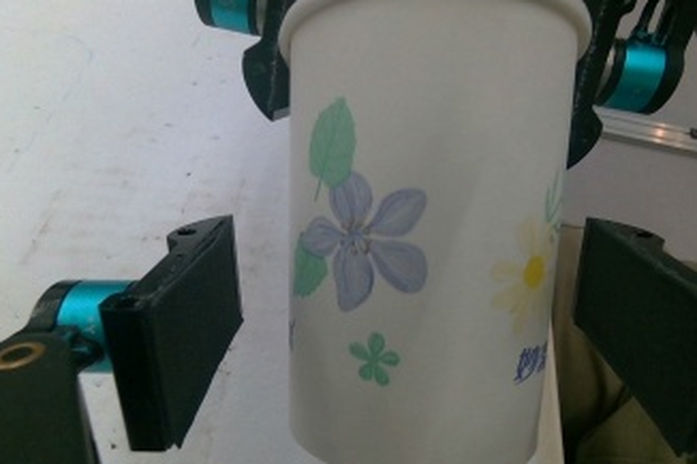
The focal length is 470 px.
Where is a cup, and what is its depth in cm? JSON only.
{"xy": [426, 227], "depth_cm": 7.8}
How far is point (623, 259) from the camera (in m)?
0.088
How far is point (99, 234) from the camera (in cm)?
24.8
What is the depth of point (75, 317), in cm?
7.5
